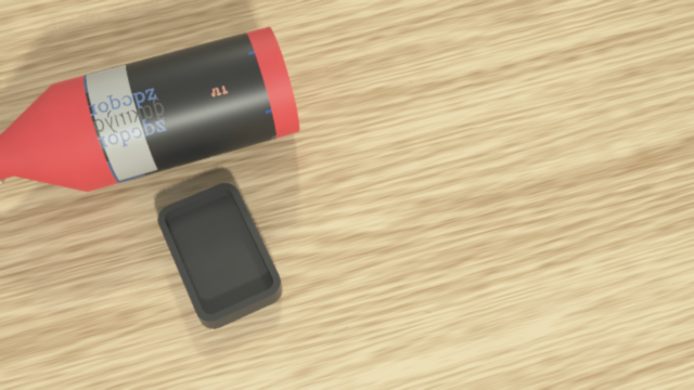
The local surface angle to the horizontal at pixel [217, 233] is 0°.
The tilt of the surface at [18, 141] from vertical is 56°.
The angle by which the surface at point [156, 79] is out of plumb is 89°.
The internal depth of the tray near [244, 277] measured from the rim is 9 mm.
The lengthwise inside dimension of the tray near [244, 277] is 73 mm.
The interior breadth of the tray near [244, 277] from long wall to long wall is 43 mm.
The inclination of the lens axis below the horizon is 62°.
